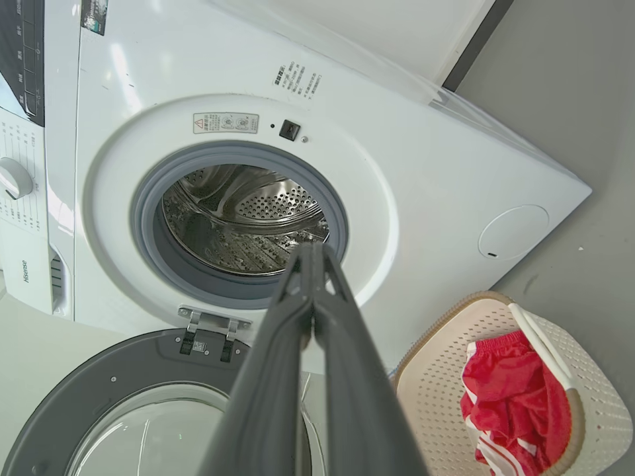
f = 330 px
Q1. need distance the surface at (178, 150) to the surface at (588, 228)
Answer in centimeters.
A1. 62.2

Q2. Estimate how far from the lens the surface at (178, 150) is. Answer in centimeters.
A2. 42.4

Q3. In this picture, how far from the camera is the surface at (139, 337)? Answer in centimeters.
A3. 56.9

